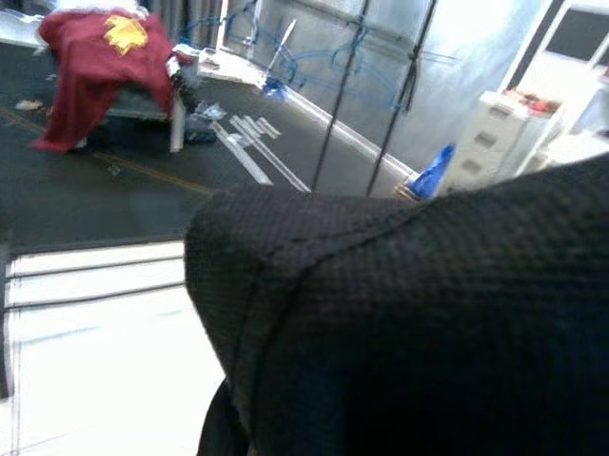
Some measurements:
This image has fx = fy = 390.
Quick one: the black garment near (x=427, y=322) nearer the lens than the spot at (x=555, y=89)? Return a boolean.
True
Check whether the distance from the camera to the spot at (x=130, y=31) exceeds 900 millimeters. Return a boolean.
True
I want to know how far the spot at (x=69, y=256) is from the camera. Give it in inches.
The spot at (x=69, y=256) is at a depth of 44.3 inches.
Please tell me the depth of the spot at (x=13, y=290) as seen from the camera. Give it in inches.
Relative to the camera, the spot at (x=13, y=290) sits at a depth of 39.0 inches.
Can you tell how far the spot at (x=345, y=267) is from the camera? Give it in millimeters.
The spot at (x=345, y=267) lies at roughly 85 millimeters from the camera.
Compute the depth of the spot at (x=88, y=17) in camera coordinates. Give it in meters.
The spot at (x=88, y=17) appears at a camera distance of 1.637 meters.
